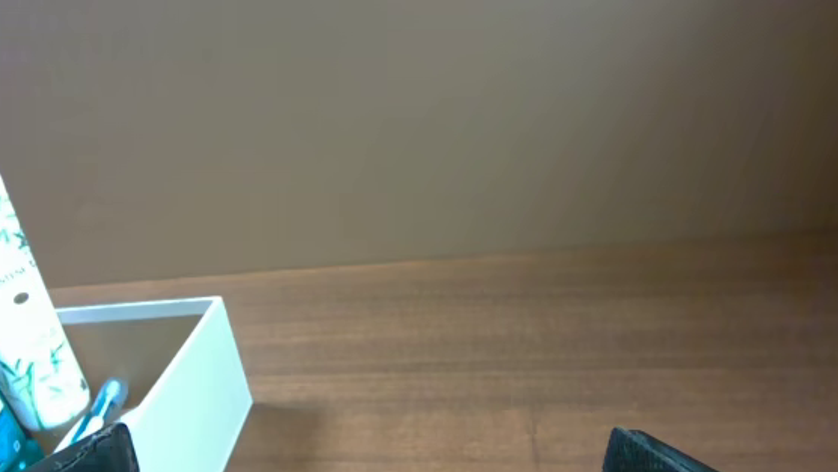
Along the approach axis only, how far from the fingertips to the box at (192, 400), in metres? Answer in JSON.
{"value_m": 0.171}
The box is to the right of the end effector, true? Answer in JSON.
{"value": false}
